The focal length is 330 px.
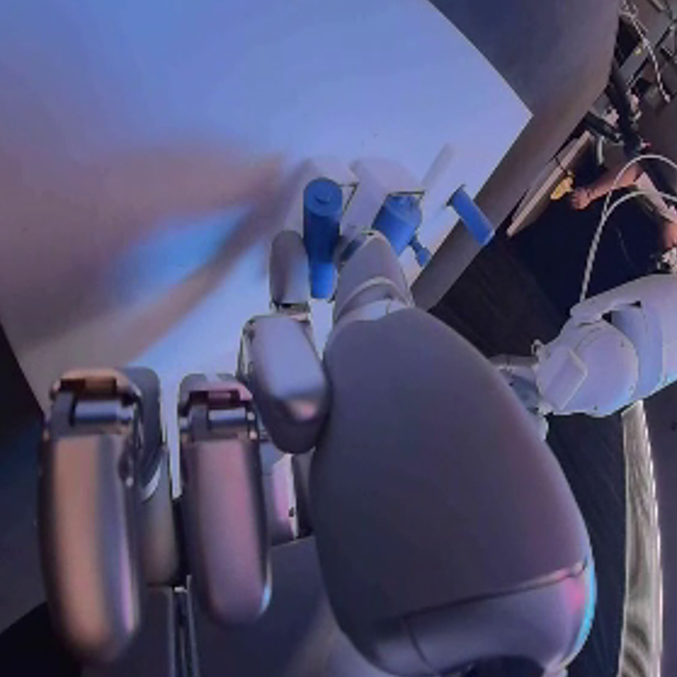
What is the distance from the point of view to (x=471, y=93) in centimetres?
15.9

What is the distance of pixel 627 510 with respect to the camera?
1598 millimetres

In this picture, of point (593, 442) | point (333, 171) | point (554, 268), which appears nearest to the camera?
point (333, 171)

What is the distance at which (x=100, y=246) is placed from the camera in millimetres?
79

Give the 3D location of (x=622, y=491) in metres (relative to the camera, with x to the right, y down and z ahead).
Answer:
(1.997, 0.870, 1.676)

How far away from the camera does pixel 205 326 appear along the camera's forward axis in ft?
0.49

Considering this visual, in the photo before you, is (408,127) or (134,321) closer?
(134,321)

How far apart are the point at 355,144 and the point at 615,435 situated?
115.24 inches

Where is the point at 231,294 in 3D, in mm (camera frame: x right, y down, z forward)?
(-50, -16, 147)

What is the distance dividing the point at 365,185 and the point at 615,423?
9.917 feet

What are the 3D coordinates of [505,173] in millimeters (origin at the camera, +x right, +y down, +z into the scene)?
(207, -165, 354)

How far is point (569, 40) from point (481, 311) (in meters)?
1.59

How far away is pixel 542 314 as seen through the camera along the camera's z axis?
215.3cm

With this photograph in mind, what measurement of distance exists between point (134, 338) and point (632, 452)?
304.8cm

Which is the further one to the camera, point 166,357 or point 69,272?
point 166,357

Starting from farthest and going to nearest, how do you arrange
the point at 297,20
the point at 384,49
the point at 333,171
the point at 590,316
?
1. the point at 590,316
2. the point at 333,171
3. the point at 384,49
4. the point at 297,20

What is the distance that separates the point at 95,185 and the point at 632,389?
44.8cm

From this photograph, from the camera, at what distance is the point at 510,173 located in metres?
0.37

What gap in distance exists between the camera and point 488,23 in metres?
0.12

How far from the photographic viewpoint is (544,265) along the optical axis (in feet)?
7.66

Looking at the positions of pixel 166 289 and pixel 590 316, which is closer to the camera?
pixel 166 289

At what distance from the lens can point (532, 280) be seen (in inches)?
93.36
